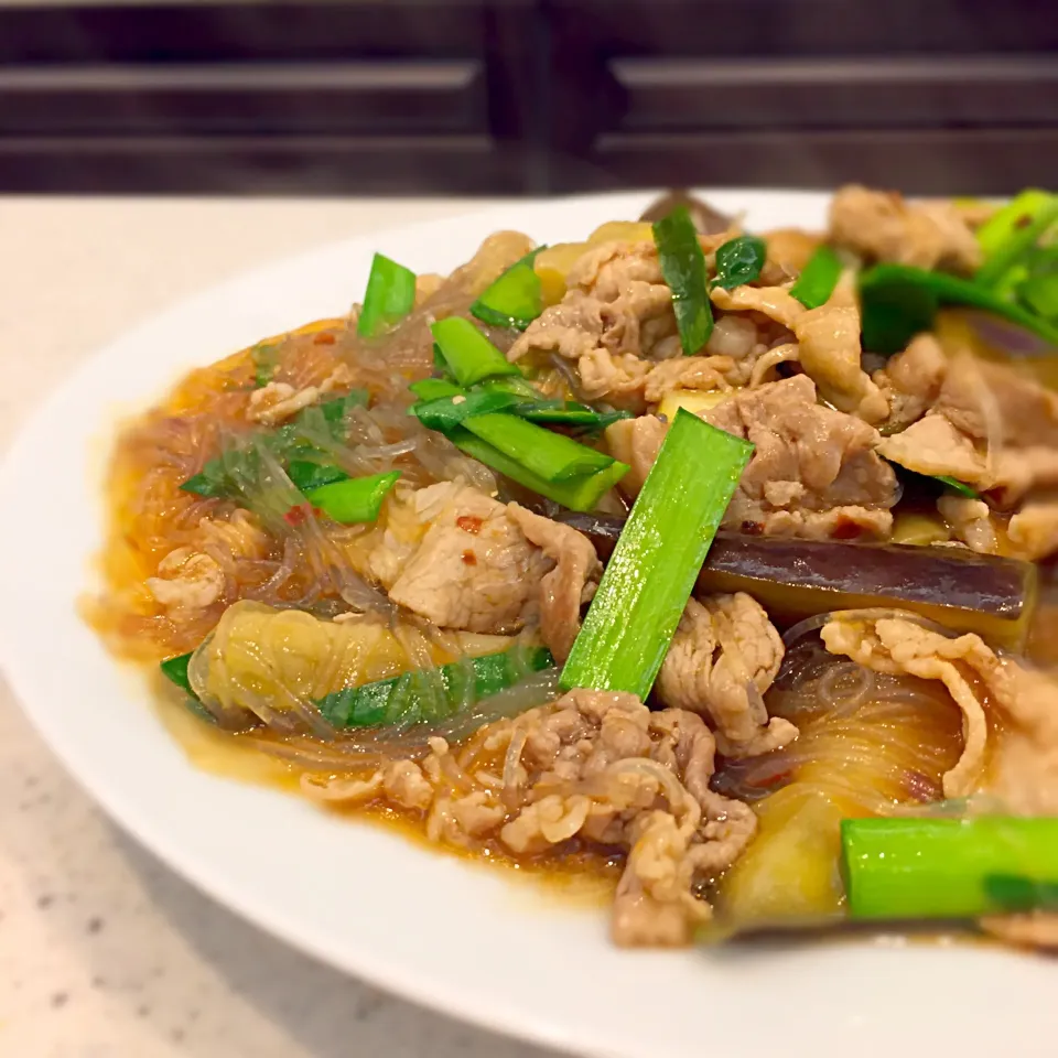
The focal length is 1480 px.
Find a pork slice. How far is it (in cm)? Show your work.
Location: (805, 465)
Endpoints: (723, 401), (888, 531)
Size in pixels = √((888 − 723)² + (531 − 401)²) = 210 px
Physical size ≈ 3.4 cm
Distance = focal length × physical size / size in pixels = 1480 × 3.4 / 210 = 24.0 cm
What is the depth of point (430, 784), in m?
0.218
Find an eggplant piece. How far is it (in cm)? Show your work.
Location: (859, 580)
Endpoints: (558, 517), (1034, 603)
Size in pixels = √((1034 − 558)² + (603 − 517)²) = 484 px
Physical size ≈ 7.3 cm
Distance = focal length × physical size / size in pixels = 1480 × 7.3 / 484 = 22.3 cm
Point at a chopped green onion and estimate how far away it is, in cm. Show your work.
Location: (657, 560)
Endpoints: (600, 688), (714, 428)
Size in pixels = √((714 − 600)² + (688 − 428)²) = 284 px
Physical size ≈ 4.4 cm
Distance = focal length × physical size / size in pixels = 1480 × 4.4 / 284 = 22.9 cm
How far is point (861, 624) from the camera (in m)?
0.221
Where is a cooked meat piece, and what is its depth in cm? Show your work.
Location: (583, 799)
Endpoints: (305, 776), (752, 835)
Size in pixels = √((752 − 305)² + (835 − 776)²) = 451 px
Physical size ≈ 6.5 cm
Distance = focal length × physical size / size in pixels = 1480 × 6.5 / 451 = 21.3 cm
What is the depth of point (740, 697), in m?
0.215
